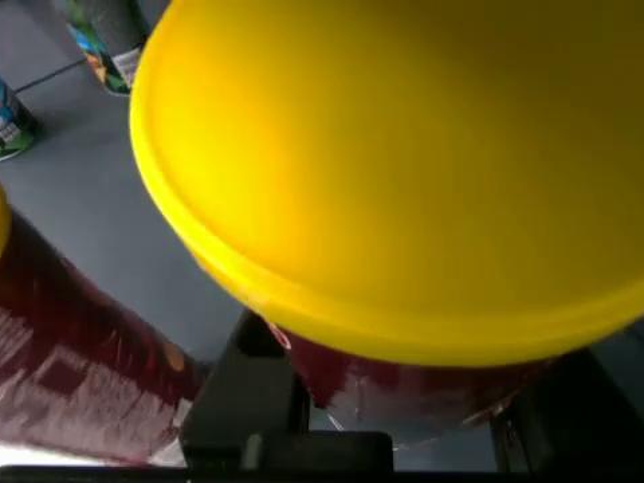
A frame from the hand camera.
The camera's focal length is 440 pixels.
### The point at (203, 350) is how far from the point at (144, 354)? (Unit: m) Leave out the unit.
0.133

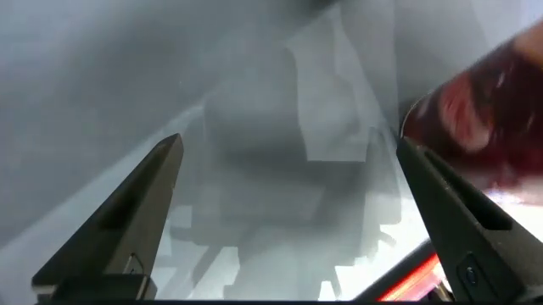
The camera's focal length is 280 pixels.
### The point at (389, 250) is how far from the maroon can located at (484, 119)? (Unit: m) Leave out the unit.
0.080

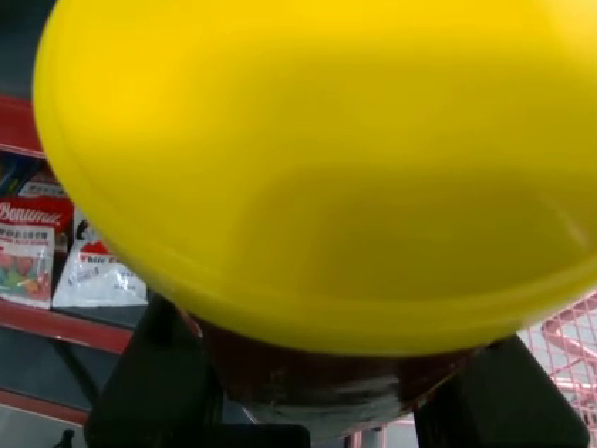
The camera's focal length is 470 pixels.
### The point at (19, 120) is how far from the point at (95, 297)? (Unit: m) Leave out the unit.
0.389

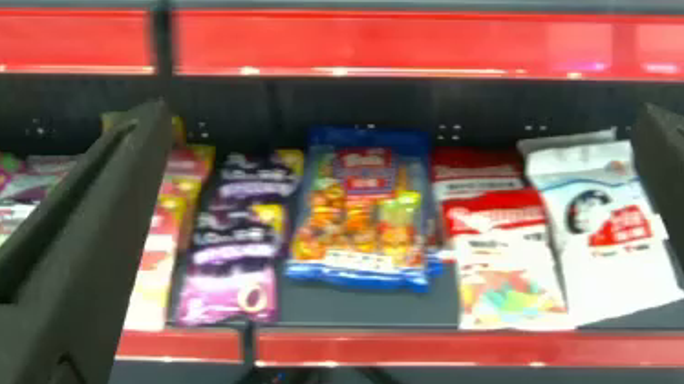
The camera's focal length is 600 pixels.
### The point at (21, 147) is how far from the point at (630, 189)? (Unit: m) Leave out the unit.
0.819

